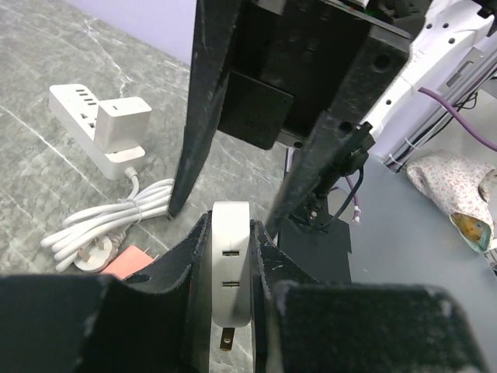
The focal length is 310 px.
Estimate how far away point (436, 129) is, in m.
0.70
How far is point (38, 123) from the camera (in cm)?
38.5
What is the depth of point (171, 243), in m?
0.35
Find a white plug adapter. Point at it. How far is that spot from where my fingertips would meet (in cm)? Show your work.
Where the fingertips would meet: at (235, 224), depth ≈ 14.9 cm
White plug adapter: at (123, 118), depth ≈ 33.5 cm
Forward = object depth - fingertip depth = 33.5 - 14.9 = 18.6 cm
Right of the fingertips ≈ -13.2 cm
Down from the fingertips ≈ -9.5 cm
Straight-line distance = √(forward² + right² + down²) = √(18.6² + (-13.2)² + (-9.5)²) = 24.7 cm
